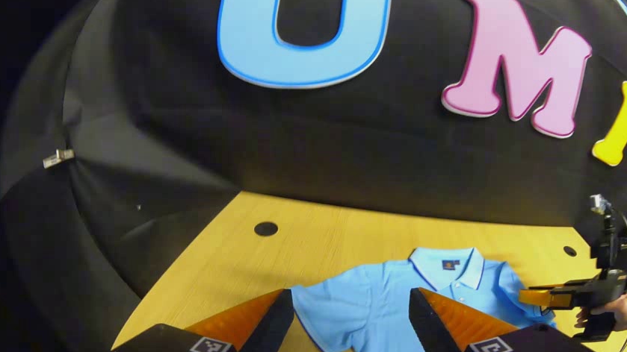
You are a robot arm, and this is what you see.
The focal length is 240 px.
Which object, the wooden table at pixel (323, 233) or the light blue polo shirt at pixel (383, 330), has more distance to the camera? -> the wooden table
Depth of the surface at (282, 35) from the viewer (mm)? A rough figure will do. -> 326 mm
For this image, determine the depth of the surface at (244, 309). Use mm. A rough figure will do. -> 113 mm
Who's closer to the camera, the surface at (494, 297) or the surface at (341, 192)? -> the surface at (494, 297)
